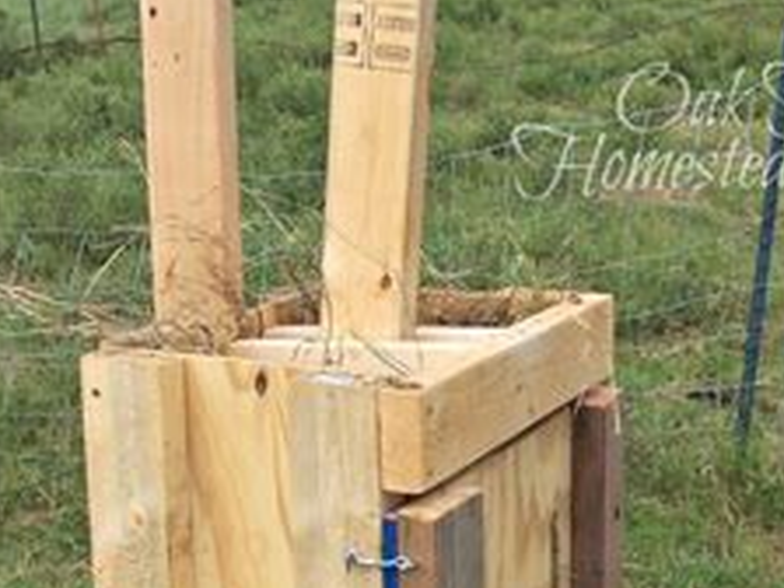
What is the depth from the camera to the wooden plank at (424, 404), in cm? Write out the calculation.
Edge pixels: (232, 352), (614, 339)
True size across the line of sight ≈ 38.5 cm
Size in the image = √((614 - 232)² + (352 - 339)²) = 382 px
Focal length ≈ 1740 px
Depth = focal length · true size / size in the image = 1740 · 38.5 / 382 = 175.4 cm
